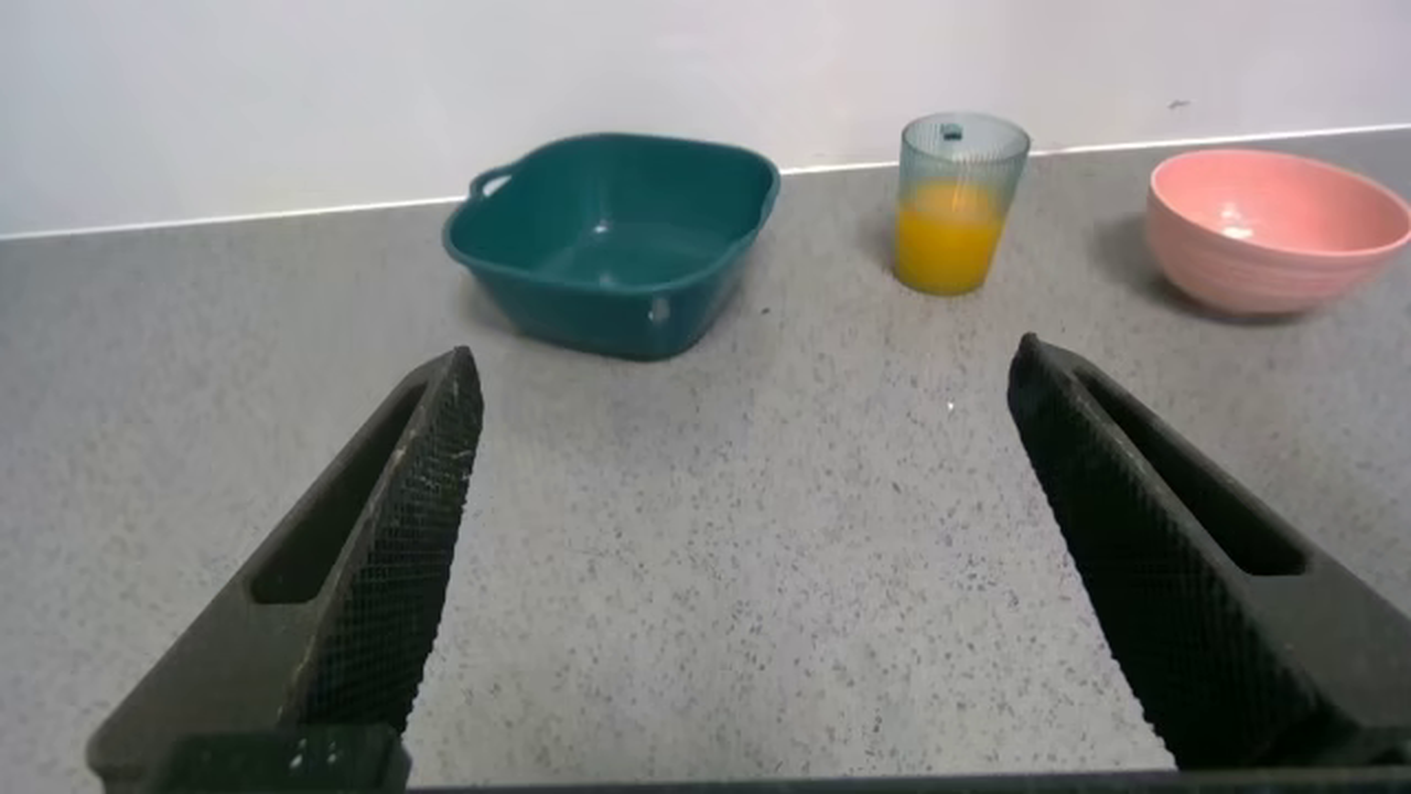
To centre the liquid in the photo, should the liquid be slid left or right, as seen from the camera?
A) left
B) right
A

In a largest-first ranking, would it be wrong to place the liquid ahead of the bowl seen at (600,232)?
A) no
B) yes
B

